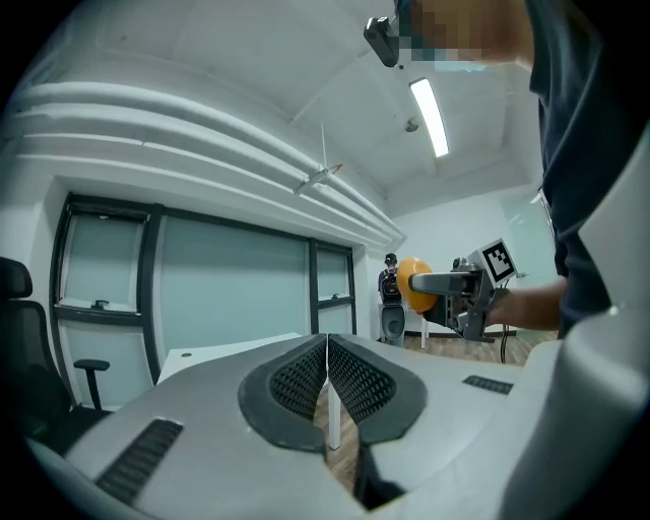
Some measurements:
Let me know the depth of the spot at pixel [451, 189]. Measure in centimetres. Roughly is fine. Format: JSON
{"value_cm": 246}
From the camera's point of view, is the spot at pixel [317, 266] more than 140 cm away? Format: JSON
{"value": true}
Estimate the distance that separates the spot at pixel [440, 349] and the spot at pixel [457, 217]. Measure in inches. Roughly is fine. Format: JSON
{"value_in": 95}
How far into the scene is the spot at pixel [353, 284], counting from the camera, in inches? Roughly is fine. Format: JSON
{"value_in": 106}
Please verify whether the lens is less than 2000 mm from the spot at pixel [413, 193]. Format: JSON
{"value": false}
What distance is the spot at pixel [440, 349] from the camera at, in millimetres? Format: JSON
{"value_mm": 1924}
